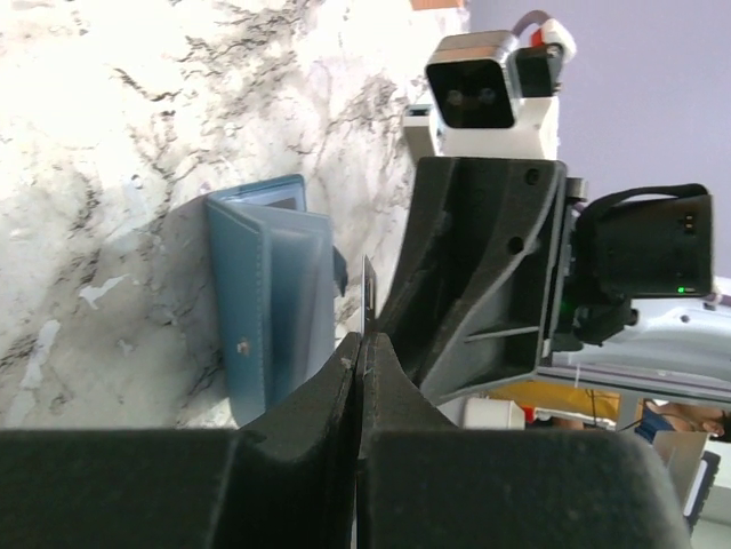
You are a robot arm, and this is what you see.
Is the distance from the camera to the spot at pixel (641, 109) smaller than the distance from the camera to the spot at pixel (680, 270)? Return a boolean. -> false
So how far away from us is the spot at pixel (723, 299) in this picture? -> 34.5 centimetres
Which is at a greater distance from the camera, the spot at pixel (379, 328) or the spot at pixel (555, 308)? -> the spot at pixel (555, 308)
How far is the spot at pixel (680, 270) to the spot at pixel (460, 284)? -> 12.5 centimetres
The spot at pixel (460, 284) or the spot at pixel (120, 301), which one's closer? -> the spot at pixel (120, 301)
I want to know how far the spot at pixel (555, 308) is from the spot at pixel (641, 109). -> 53.9 centimetres
